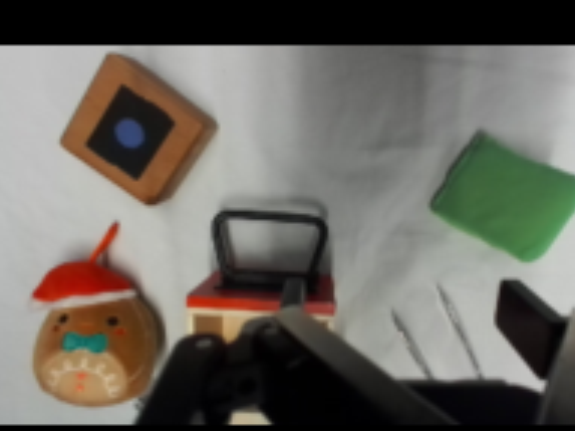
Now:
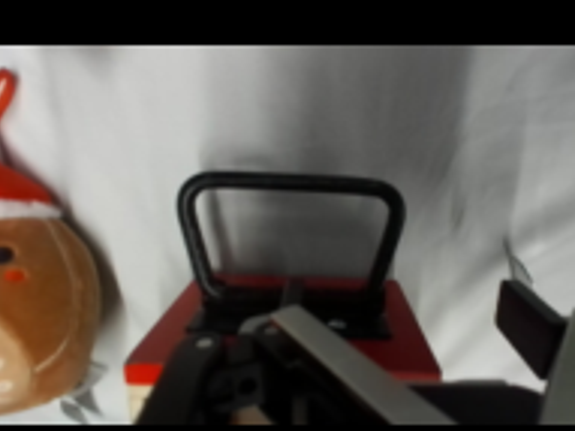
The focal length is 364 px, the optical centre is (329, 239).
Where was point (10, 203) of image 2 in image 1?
[114, 293]
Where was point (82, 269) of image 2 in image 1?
[149, 325]
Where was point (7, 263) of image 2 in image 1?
[116, 325]
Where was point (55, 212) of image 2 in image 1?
[134, 293]
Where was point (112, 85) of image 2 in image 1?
[165, 225]
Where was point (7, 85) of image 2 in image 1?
[111, 228]
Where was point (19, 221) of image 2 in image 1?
[119, 302]
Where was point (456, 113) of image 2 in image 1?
[352, 234]
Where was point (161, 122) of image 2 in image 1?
[191, 242]
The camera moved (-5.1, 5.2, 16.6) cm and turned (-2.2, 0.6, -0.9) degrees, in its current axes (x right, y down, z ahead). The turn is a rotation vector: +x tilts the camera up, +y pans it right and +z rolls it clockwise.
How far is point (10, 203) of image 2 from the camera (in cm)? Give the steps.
In image 1: (114, 293)
Lens distortion: small
Corrected for the turn = (114, 293) rotated by (2.2, -0.6, 0.9) degrees = (109, 276)
Shift in x = 109 - 10 = 99 px
Pixels from centre = 109 - 329 = -220 px
Depth = (focal length * move right - pixels from centre * move ahead) / shift = (364 * (-5.1) - (-220) * 16.6) / 99 = (-1856.4 - (-3652)) / 99 = 1795.6 / 99 = 18.1 cm
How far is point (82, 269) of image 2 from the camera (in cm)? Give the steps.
In image 1: (149, 325)
Lens distortion: small
Corrected for the turn = (149, 325) rotated by (2.2, -0.6, 0.9) degrees = (145, 308)
Shift in x = 145 - 82 = 63 px
Pixels from centre = 145 - 329 = -184 px
Depth = (focal length * move right - pixels from centre * move ahead) / shift = (364 * (-5.1) - (-184) * 16.6) / 63 = (-1856.4 - (-3054.4)) / 63 = 1198 / 63 = 19.0 cm
